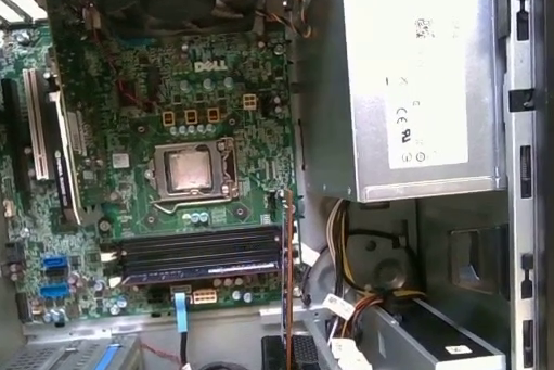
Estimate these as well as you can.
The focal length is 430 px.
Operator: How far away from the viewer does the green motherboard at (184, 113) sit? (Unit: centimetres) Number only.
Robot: 35.1
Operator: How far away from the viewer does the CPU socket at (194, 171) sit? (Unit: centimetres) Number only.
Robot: 35.3
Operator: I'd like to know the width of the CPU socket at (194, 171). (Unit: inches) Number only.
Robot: 1.9
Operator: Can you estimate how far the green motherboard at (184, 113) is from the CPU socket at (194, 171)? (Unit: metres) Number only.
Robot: 0.048
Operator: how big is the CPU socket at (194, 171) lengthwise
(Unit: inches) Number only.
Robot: 2.9
